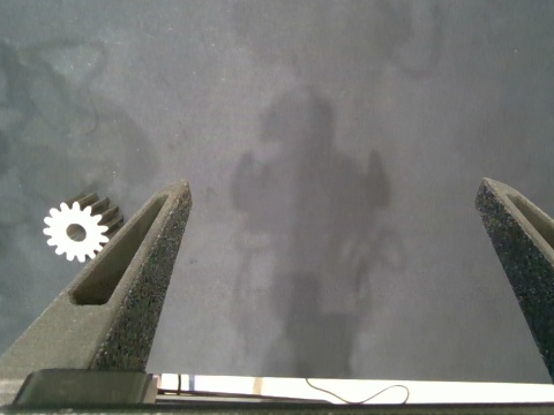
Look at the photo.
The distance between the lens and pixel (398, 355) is 36.2cm.
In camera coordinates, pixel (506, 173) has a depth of 31.0cm.
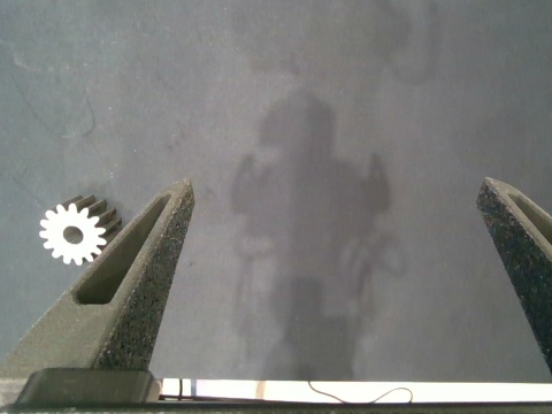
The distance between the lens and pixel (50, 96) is 30.2cm.
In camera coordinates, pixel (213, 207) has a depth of 32.2cm.
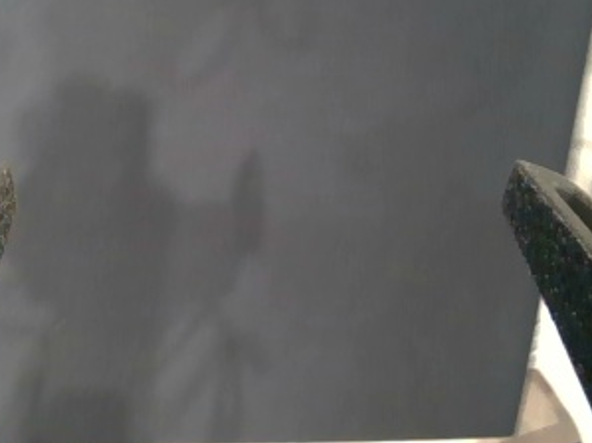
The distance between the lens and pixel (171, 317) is 33.5cm.
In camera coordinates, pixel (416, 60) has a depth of 35.0cm.
